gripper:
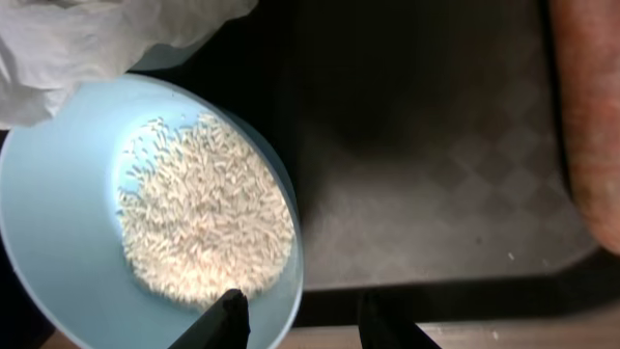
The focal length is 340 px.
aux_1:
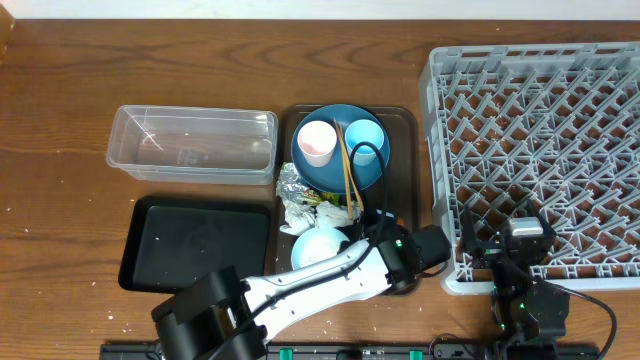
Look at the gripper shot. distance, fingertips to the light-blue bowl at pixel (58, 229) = 4.5 inches
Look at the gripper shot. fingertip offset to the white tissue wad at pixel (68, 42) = left 2.4 inches; up 2.7 inches; forward 1.1 inches
